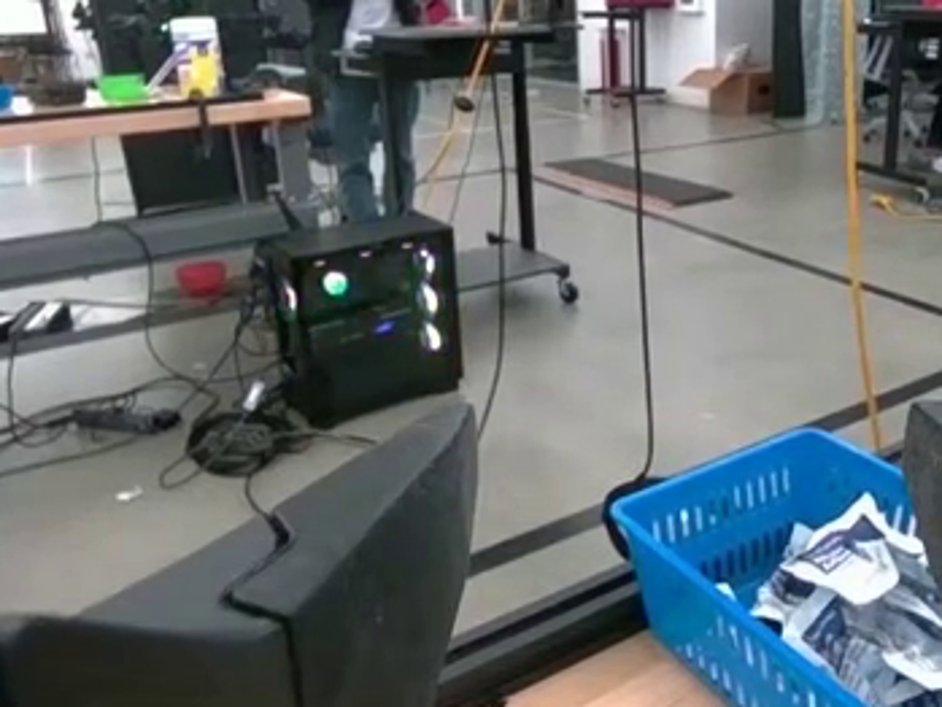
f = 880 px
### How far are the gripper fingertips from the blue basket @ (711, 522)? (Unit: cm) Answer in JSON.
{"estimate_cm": 25.7}

